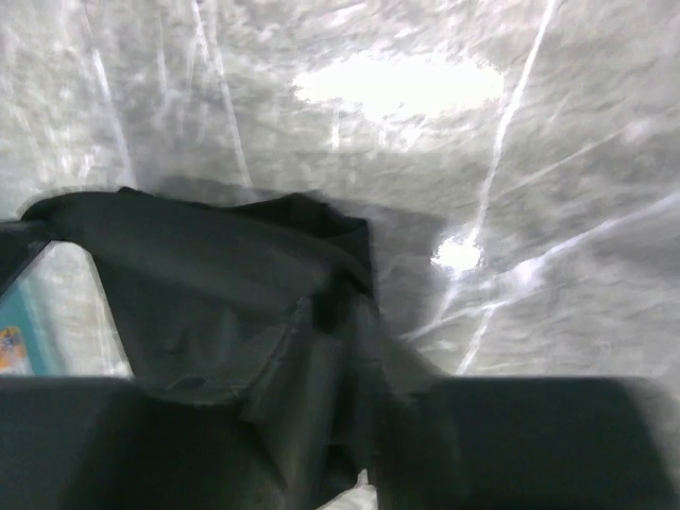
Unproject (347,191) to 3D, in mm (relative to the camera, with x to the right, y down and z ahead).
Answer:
(0, -30, 207)

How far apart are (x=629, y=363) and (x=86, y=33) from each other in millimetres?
352

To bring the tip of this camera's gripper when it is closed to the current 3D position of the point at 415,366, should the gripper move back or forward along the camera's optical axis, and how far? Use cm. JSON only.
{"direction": "back", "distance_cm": 6.4}

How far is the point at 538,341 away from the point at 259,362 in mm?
142

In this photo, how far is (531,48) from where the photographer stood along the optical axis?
0.484ft

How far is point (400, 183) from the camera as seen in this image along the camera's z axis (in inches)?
7.53

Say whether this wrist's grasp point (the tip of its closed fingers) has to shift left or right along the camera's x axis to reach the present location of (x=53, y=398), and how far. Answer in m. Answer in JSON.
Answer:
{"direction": "left", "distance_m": 0.018}

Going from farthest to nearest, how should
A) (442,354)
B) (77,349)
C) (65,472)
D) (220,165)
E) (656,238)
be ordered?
(77,349)
(220,165)
(442,354)
(656,238)
(65,472)

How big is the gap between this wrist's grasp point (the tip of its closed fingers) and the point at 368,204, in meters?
0.070

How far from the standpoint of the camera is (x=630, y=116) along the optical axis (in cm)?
14.0

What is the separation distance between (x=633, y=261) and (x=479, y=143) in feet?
0.238

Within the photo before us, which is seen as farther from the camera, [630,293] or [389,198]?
[389,198]

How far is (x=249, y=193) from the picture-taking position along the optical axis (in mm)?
241

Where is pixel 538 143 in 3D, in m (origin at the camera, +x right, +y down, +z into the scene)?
(0.072, -0.041, 0.157)

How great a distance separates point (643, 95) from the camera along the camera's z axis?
13.6cm

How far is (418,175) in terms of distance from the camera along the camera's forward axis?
7.30 inches

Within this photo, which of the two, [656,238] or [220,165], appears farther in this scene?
[220,165]

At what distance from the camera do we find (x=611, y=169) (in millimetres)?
148

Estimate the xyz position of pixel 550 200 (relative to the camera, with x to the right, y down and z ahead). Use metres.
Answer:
(0.079, -0.020, 0.162)

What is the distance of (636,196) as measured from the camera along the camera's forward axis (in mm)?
147

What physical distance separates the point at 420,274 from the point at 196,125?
15.6 centimetres

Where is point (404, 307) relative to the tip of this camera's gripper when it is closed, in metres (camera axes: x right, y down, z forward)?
(0.034, 0.009, 0.064)

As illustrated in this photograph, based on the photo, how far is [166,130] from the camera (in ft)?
0.846

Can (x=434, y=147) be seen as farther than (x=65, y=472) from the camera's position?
Yes

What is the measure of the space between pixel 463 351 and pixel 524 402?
0.594ft

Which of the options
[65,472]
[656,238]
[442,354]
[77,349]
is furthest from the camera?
[77,349]

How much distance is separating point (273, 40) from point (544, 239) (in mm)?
153
